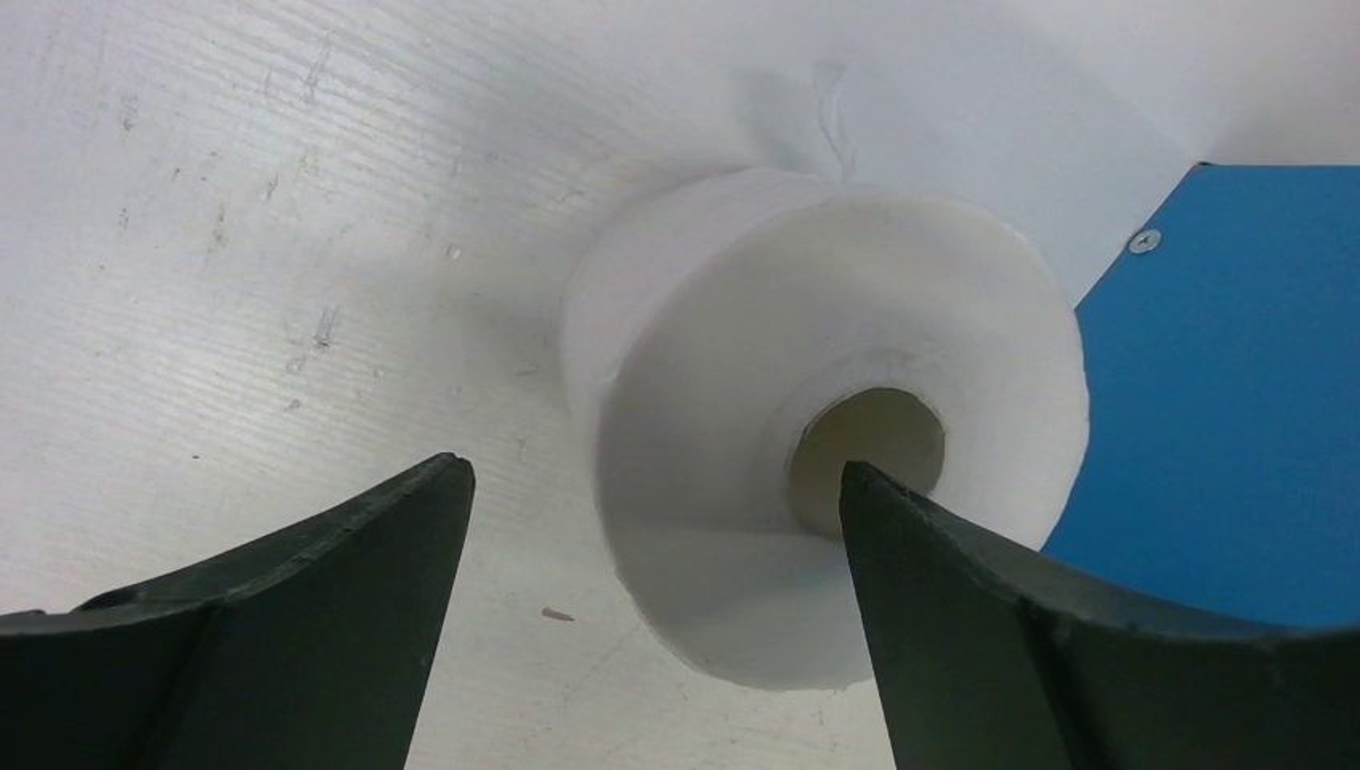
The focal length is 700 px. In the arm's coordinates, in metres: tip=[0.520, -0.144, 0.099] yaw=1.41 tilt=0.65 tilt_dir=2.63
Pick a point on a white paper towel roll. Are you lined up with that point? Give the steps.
White paper towel roll: at (813, 324)
Going straight down, the gripper lands at: (652, 472)
Error right in the picture ≈ 0.028 m
Error up in the picture ≈ 0.034 m
Picture right, in the arm's axes = (cos(yaw), sin(yaw)) = (cos(1.41), sin(1.41)) = (0.160, 0.987)
Picture up, in the arm's axes = (-sin(yaw), cos(yaw)) = (-0.987, 0.160)
Move = error right · picture right + error up · picture up = 0.028 · (0.160, 0.987) + 0.034 · (-0.987, 0.160) = (-0.029, 0.033) m
New position = tip + move = (0.520, -0.144) + (-0.029, 0.033) = (0.491, -0.111) m
Length of the move = √((-0.029)² + 0.033²) = 0.044 m
Lined up (within 0.02 m)? 0.044 ≥ 0.02, so no
